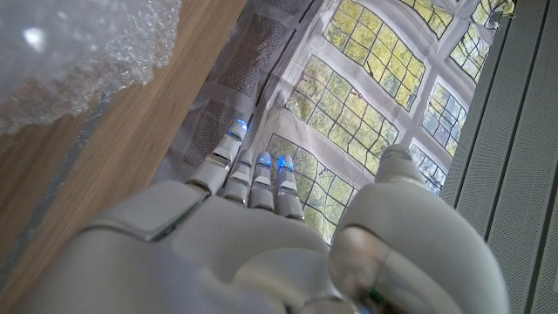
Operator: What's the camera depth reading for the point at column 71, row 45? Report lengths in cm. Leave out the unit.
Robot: 15.1
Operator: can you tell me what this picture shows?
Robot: a pale robot hand with blue glowing fingertips reaches over a sheet with a window-pane pattern, with clear plastic packing on wood to the left and a grey perforated panel to the right.
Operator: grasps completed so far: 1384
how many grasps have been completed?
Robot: 1384 grasps
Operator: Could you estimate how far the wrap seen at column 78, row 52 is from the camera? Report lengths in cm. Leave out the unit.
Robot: 16.2
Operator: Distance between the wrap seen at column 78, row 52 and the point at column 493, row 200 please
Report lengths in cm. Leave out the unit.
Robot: 161.3
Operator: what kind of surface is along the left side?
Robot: it's a brown wooden surface with a visible grain.
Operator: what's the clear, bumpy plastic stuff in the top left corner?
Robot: bubble wrap
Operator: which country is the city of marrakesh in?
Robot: morocco
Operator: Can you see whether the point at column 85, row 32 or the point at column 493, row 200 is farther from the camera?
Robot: point at column 493, row 200
